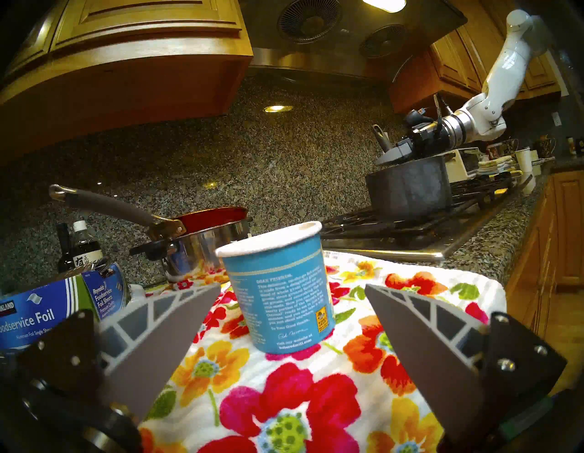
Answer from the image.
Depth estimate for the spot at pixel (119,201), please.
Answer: 25.6 centimetres
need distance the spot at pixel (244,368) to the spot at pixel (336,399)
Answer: 7.0 centimetres
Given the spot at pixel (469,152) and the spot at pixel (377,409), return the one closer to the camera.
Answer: the spot at pixel (377,409)
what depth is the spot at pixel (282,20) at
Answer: 57.7 centimetres
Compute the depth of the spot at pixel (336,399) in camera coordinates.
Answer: 10.4 centimetres
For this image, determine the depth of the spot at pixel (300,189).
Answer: 81.8 centimetres
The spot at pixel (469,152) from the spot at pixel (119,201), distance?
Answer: 151.4 centimetres
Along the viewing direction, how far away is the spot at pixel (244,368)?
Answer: 14.6 centimetres
